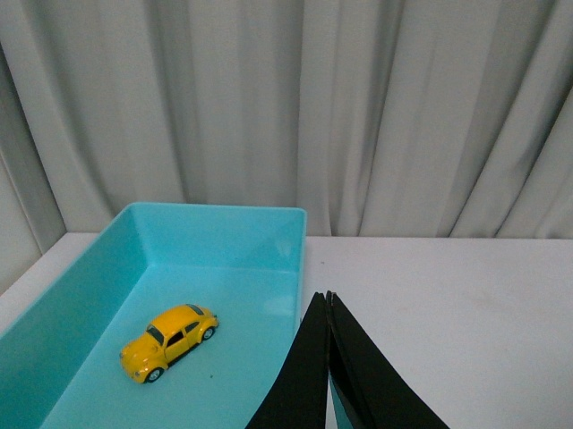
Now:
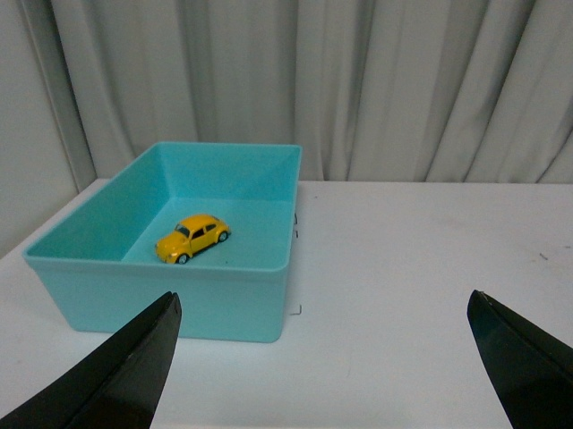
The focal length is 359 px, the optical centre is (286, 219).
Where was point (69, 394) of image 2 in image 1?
on the gripper
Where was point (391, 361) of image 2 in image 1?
hidden
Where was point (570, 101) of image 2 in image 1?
out of view
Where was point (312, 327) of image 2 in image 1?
hidden
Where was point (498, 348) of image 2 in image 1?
on the gripper
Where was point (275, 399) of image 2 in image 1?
hidden
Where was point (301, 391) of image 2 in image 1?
hidden
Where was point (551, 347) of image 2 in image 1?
on the gripper
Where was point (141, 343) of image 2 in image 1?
on the gripper
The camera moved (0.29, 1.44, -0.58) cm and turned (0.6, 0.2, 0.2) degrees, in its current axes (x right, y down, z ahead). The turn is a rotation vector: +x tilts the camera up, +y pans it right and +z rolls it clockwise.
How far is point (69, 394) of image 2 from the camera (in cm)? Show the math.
In image 1: it moves with the camera, so can't triangulate
Depth by eye ≈ 6.4 cm
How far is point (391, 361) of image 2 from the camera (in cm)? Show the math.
In image 1: hidden, so can't triangulate
Depth by eye ≈ 37.9 cm
